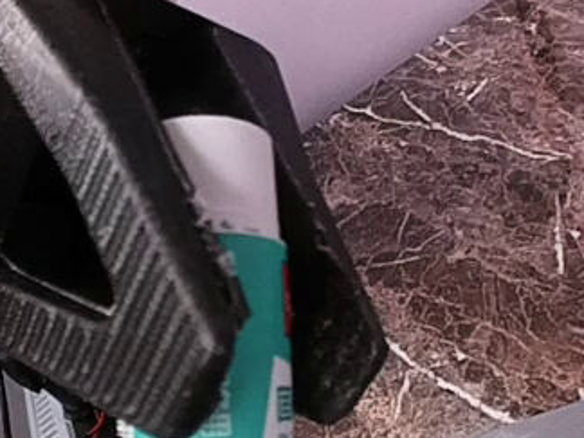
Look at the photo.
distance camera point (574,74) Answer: 59.7 centimetres.
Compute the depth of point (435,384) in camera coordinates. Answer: 41.9 centimetres.
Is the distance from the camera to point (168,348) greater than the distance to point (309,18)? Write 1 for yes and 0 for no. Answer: 0
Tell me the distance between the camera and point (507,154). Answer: 55.6 centimetres.
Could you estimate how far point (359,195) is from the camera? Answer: 60.2 centimetres.
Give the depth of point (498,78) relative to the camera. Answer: 64.4 centimetres.
